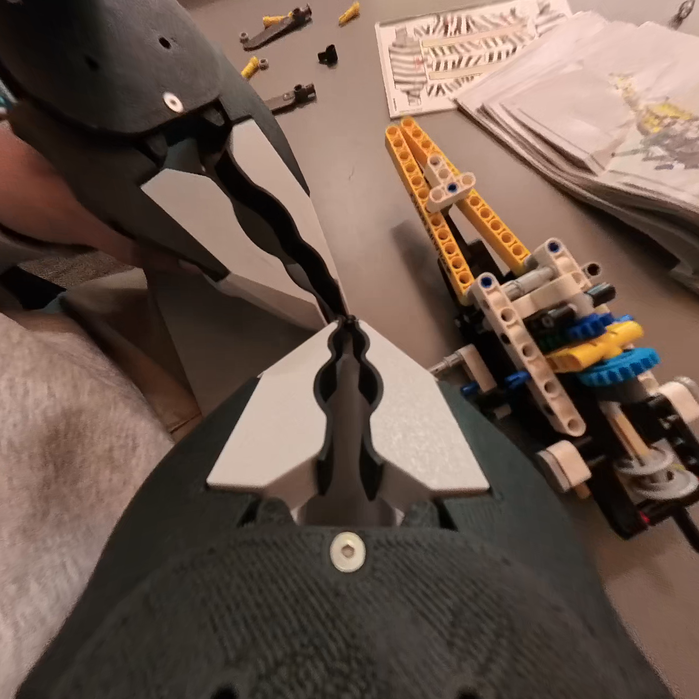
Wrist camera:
### Along the viewing direction, how far away is the surface at (0, 309) in millimeters?
172 mm

### Checking: how far is the surface at (631, 334) from my camera right now in millimeters?
99 mm

### For this image, determine the depth of the surface at (413, 470). (Unit: millimeters)
67 mm

### How far away does the surface at (574, 155) sit from the point where this was shot in millimeters?
173 mm

### Checking: how far is the surface at (561, 179) from the surface at (631, 334) in millimeters?
129 mm

### Report the depth value at the surface at (617, 23). (Unit: millimeters)
209 mm

### Estimate the distance from the camera to the surface at (561, 179). (Unit: millimeters)
177 mm

